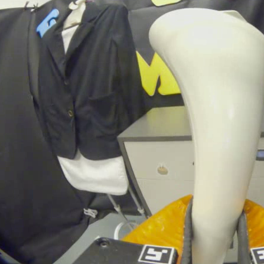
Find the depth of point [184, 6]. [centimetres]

It's 79.1 centimetres away.

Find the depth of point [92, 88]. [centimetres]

It's 62.8 centimetres away.

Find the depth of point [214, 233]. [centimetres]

It's 9.2 centimetres away.

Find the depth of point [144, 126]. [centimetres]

It's 61.5 centimetres away.

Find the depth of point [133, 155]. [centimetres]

It's 54.1 centimetres away.

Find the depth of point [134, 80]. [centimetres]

It's 66.5 centimetres away.

